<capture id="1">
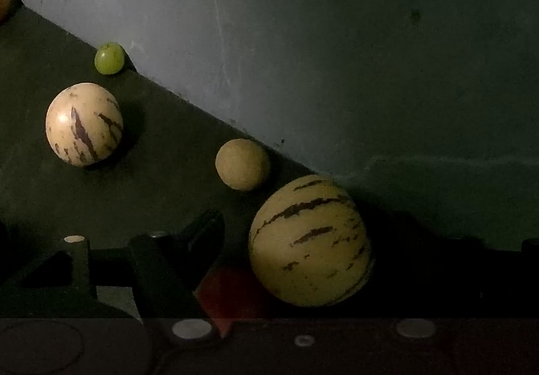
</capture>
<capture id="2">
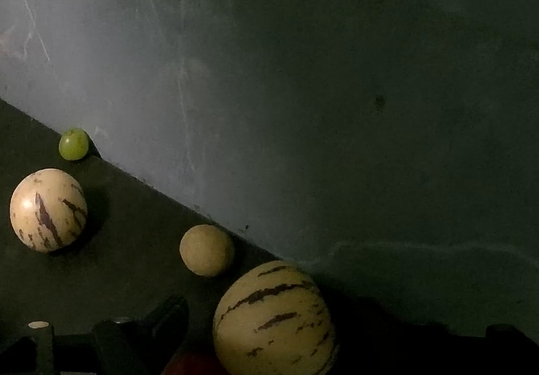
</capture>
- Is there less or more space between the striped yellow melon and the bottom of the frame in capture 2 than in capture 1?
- less
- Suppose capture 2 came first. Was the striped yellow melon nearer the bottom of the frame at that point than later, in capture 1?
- yes
